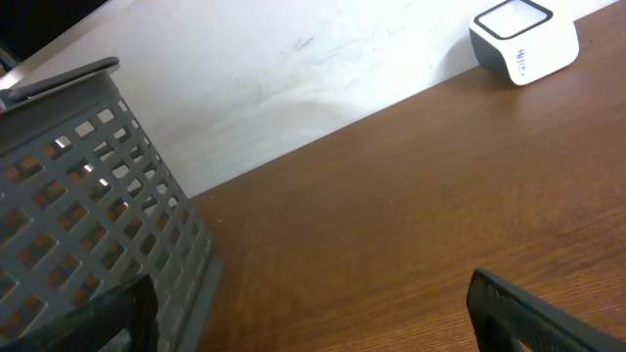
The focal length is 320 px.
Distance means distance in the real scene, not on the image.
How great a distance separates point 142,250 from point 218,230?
0.220 metres

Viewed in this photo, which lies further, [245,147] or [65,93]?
[245,147]

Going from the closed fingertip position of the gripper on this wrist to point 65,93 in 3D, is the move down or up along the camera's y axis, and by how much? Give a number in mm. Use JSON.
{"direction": "up", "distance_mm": 105}

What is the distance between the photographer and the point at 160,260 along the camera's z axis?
0.319m

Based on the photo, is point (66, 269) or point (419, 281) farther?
point (419, 281)

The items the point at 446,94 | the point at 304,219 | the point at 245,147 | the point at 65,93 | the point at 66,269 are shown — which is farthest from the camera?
the point at 245,147

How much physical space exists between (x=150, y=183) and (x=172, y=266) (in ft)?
0.299

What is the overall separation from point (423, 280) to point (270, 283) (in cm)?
17.5

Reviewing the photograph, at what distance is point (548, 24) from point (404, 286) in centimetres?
39.3

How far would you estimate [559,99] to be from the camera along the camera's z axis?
1.252 ft

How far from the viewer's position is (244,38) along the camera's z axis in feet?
1.804

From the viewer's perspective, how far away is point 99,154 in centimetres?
28.8

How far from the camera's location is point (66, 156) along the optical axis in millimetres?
251

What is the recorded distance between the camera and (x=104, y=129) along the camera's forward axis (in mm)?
297

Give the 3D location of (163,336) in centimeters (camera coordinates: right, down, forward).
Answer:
(-14.1, 15.1, 29.6)

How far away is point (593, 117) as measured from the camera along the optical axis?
331mm

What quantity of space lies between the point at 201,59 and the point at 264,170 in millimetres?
235

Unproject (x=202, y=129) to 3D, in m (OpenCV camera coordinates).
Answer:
(-0.223, -0.095, 0.639)

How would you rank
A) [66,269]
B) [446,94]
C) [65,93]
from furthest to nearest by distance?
[446,94], [65,93], [66,269]

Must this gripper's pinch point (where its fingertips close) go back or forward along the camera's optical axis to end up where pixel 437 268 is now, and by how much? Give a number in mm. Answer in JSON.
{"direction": "forward", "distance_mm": 184}

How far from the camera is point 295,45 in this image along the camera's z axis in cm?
55.3

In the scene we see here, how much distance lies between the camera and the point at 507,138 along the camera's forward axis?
372 millimetres

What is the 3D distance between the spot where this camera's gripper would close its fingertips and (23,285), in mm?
211

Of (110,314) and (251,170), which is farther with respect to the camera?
(251,170)

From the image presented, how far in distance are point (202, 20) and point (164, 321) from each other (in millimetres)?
471

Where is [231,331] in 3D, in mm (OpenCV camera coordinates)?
(-88, 165, 336)

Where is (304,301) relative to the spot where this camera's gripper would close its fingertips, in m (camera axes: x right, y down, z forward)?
(-0.008, 0.093, 0.226)
